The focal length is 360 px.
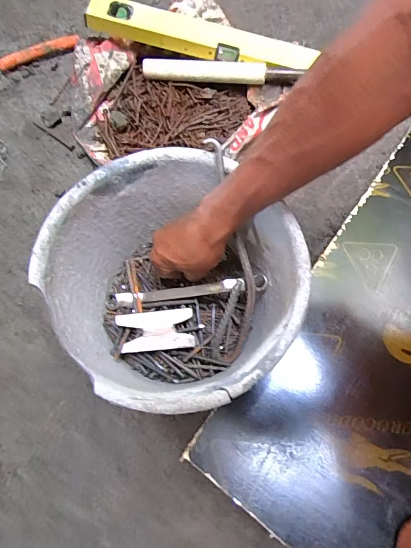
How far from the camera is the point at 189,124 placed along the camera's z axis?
2.074ft

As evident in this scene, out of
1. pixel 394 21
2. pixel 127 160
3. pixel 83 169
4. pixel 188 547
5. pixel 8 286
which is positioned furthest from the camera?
pixel 83 169

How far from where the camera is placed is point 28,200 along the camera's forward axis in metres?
0.596

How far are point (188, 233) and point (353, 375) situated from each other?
0.970ft

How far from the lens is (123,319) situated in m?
0.474

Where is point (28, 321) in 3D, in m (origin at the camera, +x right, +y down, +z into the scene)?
(-0.261, 0.070, 0.533)

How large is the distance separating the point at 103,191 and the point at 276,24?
0.602 m

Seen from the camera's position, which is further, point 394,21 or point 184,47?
point 184,47

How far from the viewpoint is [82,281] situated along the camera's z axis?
44.3cm

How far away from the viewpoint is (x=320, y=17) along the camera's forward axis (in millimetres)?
757

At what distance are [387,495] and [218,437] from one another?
21.1 cm

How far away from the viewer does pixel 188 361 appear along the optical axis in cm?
48.6

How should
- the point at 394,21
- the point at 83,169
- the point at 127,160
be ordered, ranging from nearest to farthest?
the point at 394,21, the point at 127,160, the point at 83,169

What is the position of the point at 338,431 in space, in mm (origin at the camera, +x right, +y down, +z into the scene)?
(170, 202, 463)

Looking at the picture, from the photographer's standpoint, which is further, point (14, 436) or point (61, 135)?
point (61, 135)

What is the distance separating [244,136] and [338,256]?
9.29 inches

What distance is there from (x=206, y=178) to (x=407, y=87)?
23.1 centimetres

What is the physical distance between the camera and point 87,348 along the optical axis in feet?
1.310

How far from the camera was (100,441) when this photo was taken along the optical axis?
19.13 inches

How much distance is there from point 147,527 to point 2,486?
7.61 inches

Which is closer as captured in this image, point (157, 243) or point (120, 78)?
point (157, 243)

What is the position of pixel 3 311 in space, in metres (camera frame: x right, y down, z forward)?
(-0.299, 0.055, 0.536)

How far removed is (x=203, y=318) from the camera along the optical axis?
0.511m
